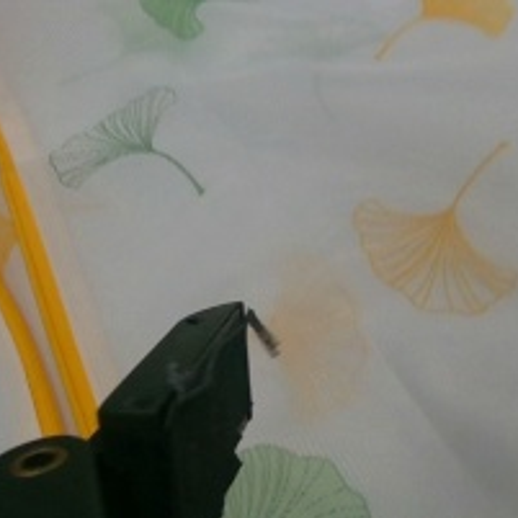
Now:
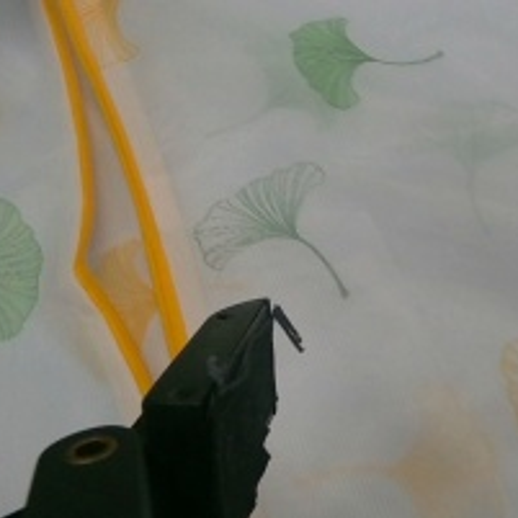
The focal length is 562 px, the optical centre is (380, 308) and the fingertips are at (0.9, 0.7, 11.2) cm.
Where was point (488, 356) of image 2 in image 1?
[340, 217]
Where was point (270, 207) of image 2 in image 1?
[127, 132]
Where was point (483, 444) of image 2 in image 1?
[341, 293]
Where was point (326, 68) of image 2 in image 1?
[170, 6]
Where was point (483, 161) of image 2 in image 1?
[325, 63]
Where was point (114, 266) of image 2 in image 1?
out of view
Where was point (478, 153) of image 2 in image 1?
[320, 57]
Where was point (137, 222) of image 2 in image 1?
out of view
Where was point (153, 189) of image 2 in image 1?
[11, 135]
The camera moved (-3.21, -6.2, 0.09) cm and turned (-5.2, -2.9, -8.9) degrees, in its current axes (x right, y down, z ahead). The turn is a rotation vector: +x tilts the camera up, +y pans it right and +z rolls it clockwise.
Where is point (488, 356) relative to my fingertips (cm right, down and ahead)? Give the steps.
Match in image 1: (340, 217)
Lens distortion: small
With the camera's turn undone = (340, 217) rotated by (5.2, 2.9, 8.9) degrees = (387, 161)
Parallax in y = 161 − 356 = -195 px
Pixels from centre = 161 − 308 = -147 px
Depth = (focal length × move down − pixels from centre × move ahead) / parallax = (562 × (-6.2) − (-147) × 0.09) / (-195) = (-3484.4 − (-13.23)) / (-195) = -3471.17 / (-195) = 17.8 cm
Right of the camera = (x − centre x) × depth / focal length = (488 − 380) × 17.8 / 562 = 3.4 cm
Down from the camera = (y − centre y) × depth / focal length = (356 − 308) × 17.8 / 562 = 1.5 cm
Offset = (right, down, depth) − fingertips = (3.4, 1.5, 17.8) − (0.9, 0.7, 11.2) = (2.5, 0.8, 6.6) cm
Would closing now pinch that exact spot? no
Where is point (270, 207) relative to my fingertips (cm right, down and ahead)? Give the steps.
Match in image 1: (127, 132)
Lens distortion: small
With the camera's turn undone = (127, 132) rotated by (5.2, 2.9, 8.9) degrees = (186, 43)
Parallax in y = 43 − 207 = -164 px
Pixels from centre = 43 − 308 = -265 px
Depth = (focal length × move down − pixels from centre × move ahead) / parallax = (562 × (-6.2) − (-265) × 0.09) / (-164) = (-3484.4 − (-23.85)) / (-164) = -3460.55 / (-164) = 21.1 cm
Right of the camera = (x − centre x) × depth / focal length = (270 − 380) × 21.1 / 562 = -4.1 cm
Down from the camera = (y − centre y) × depth / focal length = (207 − 308) × 21.1 / 562 = -3.8 cm
Offset = (right, down, depth) − fingertips = (-4.1, -3.8, 21.1) − (0.9, 0.7, 11.2) = (-5.0, -4.5, 9.9) cm
Would closing now pinch that exact spot? no
